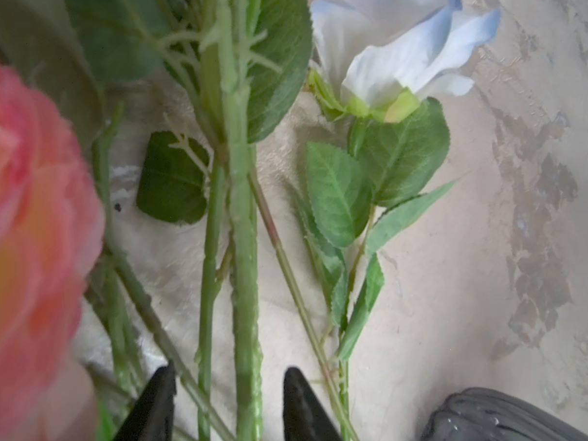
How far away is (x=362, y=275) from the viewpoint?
0.192 m

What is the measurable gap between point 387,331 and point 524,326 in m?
0.146

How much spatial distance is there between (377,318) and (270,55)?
0.157m

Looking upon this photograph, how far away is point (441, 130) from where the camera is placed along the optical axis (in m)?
0.172

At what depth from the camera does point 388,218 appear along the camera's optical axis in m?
0.153

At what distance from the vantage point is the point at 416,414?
0.747 feet

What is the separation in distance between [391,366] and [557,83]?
0.270 m

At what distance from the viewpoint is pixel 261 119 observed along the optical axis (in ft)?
0.332

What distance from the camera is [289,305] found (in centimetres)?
17.1

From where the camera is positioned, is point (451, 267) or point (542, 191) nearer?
point (451, 267)

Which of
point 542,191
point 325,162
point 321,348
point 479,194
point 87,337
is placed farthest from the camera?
point 542,191

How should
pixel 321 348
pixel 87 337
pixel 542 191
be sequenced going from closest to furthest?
pixel 87 337, pixel 321 348, pixel 542 191

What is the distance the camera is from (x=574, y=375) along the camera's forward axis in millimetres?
339

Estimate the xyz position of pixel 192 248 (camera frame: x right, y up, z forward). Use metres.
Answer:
(-0.046, -0.012, 0.141)

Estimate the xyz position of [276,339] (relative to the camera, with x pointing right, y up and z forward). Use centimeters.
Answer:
(-1.0, -5.5, 16.7)

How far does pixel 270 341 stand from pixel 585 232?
327 millimetres

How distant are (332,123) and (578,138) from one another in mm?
276

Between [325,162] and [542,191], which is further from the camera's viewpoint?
[542,191]

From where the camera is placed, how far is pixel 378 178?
17.0cm

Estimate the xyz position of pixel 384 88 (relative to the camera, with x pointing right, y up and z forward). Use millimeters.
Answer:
(36, 51, 142)

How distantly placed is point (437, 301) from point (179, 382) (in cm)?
17.2

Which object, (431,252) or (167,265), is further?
(431,252)

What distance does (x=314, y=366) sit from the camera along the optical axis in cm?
18.1
